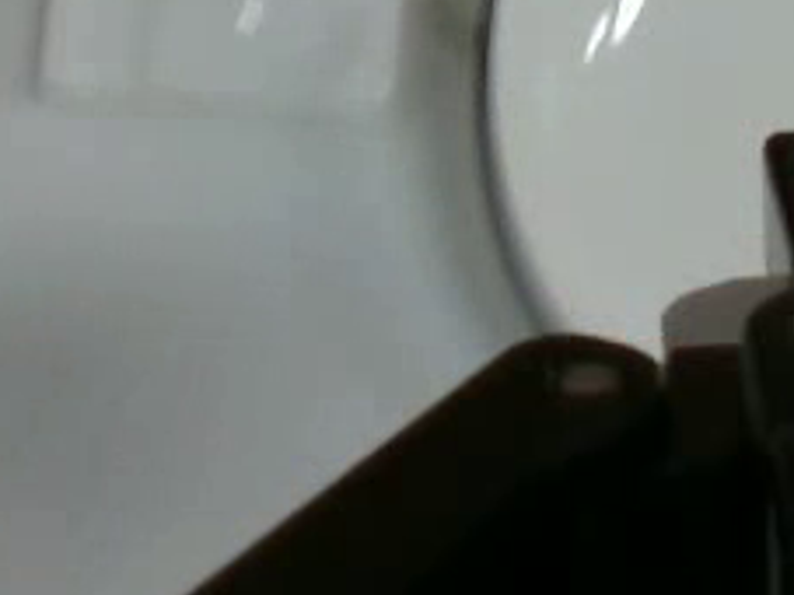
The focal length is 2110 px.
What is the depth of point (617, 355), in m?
0.147
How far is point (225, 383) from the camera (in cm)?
43.8
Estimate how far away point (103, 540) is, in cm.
43.5
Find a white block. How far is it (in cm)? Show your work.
Location: (155, 26)
Edge pixels: (48, 26), (405, 38)
Apparent span = sqrt((405 - 48)**2 + (38 - 26)**2) = 357 px
Real span ~ 7.4 cm
Depth = focal length * real span / apparent span = 2110 * 7.4 / 357 = 43.7 cm
